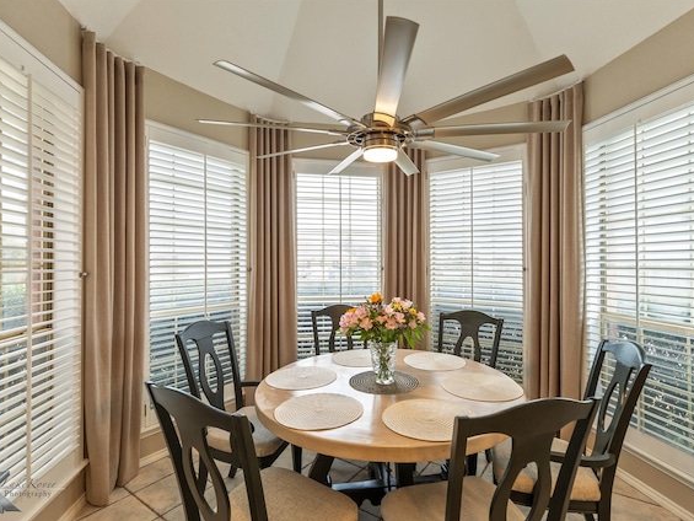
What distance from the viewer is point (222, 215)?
3.13m

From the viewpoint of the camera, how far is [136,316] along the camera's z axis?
2473 mm

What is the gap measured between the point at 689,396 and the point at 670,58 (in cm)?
193

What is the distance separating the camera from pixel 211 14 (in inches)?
101

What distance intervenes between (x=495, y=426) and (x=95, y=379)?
2198mm

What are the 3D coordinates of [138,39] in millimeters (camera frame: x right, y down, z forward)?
(-1345, -1425, 2391)

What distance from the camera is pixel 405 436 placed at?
1.39 m

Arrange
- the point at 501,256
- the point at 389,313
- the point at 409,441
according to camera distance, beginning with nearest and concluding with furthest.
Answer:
1. the point at 409,441
2. the point at 389,313
3. the point at 501,256

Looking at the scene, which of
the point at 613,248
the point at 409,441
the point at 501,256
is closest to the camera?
the point at 409,441

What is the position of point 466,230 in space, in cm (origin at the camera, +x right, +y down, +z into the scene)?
(112, -28, 337)

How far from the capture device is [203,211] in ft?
9.77

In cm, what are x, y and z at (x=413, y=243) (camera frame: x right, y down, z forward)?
(66, -16, 358)

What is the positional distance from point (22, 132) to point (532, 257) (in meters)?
3.26

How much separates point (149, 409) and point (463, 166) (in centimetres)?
324

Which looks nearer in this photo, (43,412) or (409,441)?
(409,441)

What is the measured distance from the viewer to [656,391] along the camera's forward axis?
7.08 feet

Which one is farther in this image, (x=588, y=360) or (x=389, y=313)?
(x=588, y=360)

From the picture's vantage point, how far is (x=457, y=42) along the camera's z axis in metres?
2.91

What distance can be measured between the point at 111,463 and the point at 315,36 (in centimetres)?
339

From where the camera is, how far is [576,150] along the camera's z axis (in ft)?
8.69

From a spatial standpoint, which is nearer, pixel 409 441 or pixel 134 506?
pixel 409 441

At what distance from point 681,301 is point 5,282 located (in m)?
3.41

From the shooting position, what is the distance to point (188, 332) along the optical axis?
7.36 ft
